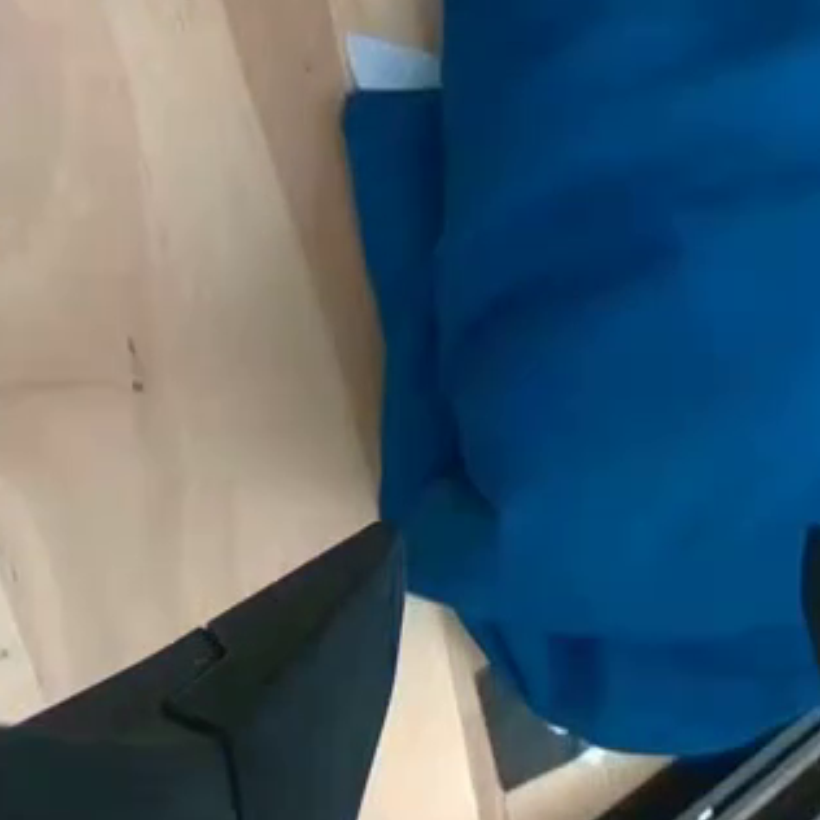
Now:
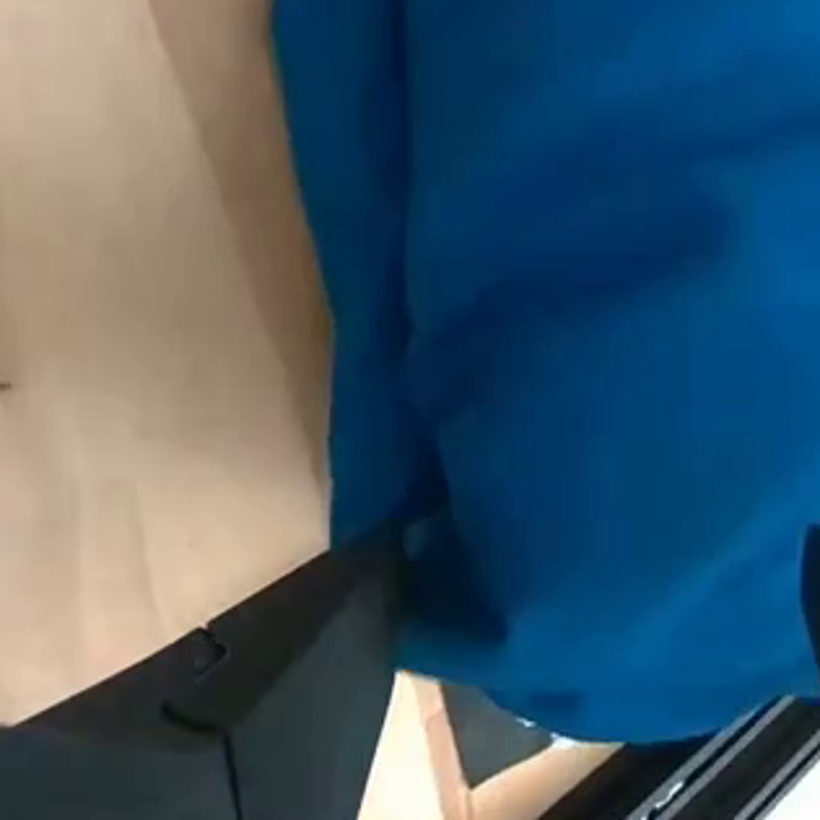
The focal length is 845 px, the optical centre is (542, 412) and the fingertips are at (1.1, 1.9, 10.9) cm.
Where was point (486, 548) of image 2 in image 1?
[499, 498]
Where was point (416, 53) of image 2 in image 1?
[449, 139]
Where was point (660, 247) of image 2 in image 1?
[632, 267]
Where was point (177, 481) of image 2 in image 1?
[263, 472]
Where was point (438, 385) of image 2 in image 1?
[456, 369]
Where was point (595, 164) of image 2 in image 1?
[582, 210]
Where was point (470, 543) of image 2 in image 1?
[485, 500]
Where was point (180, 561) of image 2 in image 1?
[262, 533]
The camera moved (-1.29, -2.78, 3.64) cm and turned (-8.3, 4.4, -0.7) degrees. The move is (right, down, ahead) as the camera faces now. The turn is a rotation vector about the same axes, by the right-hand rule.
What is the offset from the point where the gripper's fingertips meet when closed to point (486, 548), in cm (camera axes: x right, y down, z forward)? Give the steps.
In image 1: (499, 498)
Lens distortion: small
Corrected for the turn = (499, 498) rotated by (8.3, -4.4, 0.7) degrees = (433, 374)
Shift in y = 374 - 548 = -174 px
Pixels from centre = 374 - 412 = -38 px
Depth = (focal length × move down - pixels from centre × move ahead) / shift = (845 × (-2.78) - (-38) × 3.64) / (-174) = (-2349.1 - (-138.32)) / (-174) = -2210.78 / (-174) = 12.7 cm
Right of the camera = (x - centre x) × depth / focal length = (486 - 542) × 12.7 / 845 = -0.8 cm
Down from the camera = (y - centre y) × depth / focal length = (548 - 412) × 12.7 / 845 = 2.0 cm
From the fingertips = (right, down, depth) - fingertips = (-0.8, 2.0, 12.7) - (1.1, 1.9, 10.9) = (-1.9, 0.1, 1.8) cm
Between the fingers? no
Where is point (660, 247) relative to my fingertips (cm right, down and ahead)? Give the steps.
In image 1: (632, 267)
Lens distortion: small
Corrected for the turn = (632, 267) rotated by (8.3, -4.4, 0.7) degrees = (571, 139)
Shift in y = 139 - 247 = -108 px
Pixels from centre = 139 - 412 = -273 px
Depth = (focal length × move down - pixels from centre × move ahead) / shift = (845 × (-2.78) - (-273) × 3.64) / (-108) = (-2349.1 - (-993.72)) / (-108) = -1355.38 / (-108) = 12.5 cm
Right of the camera = (x - centre x) × depth / focal length = (660 - 542) × 12.5 / 845 = 1.7 cm
Down from the camera = (y - centre y) × depth / focal length = (247 - 412) × 12.5 / 845 = -2.4 cm
From the fingertips = (right, down, depth) - fingertips = (1.7, -2.4, 12.5) - (1.1, 1.9, 10.9) = (0.6, -4.3, 1.6) cm
Between the fingers? no
